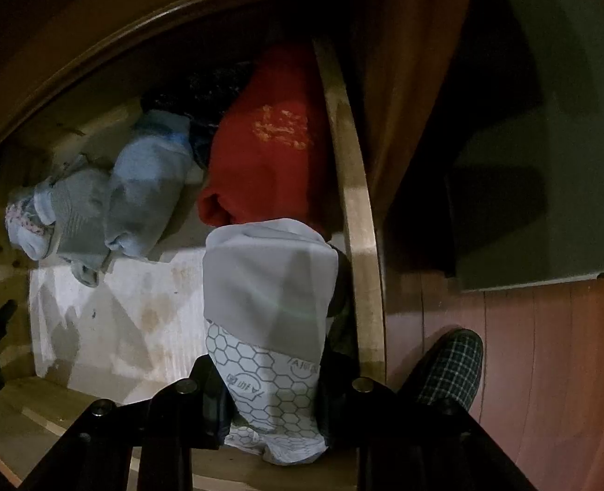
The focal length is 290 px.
Question: Which is the far one, the red garment at pixel <271, 147> or the point at <474, 390>?
Answer: The point at <474, 390>

Question: What's the depth of the point at pixel <270, 356> in this frame? Answer in inches.
Answer: 3.4 inches

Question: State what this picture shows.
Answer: A gripper is positioned over an open wooden drawer that holds several folded or rolled pieces of fabric.

Question: Which is closest to the camera between the point at <468, 403> and the point at <374, 323>?
Answer: The point at <374, 323>

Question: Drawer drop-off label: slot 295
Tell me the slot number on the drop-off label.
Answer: The drop-off label says slot 295.

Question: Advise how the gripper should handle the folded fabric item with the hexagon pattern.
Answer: Grip it gently across its folded layers and lift it slowly so it stays folded.

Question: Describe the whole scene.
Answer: An open wooden drawer with a pale, stained bottom holds a red cloth item, a grey and white item with a hexagon pattern, and some smaller bluish and grey bundles. Black gripper jaws reach in from the bottom edge of the view. To the right, a dark checked shoe or slipper rests on a reddish wooden floor.

Question: I want to know how far the point at <195, 272> is from the camera. Answer in inches.
Answer: 7.3 inches

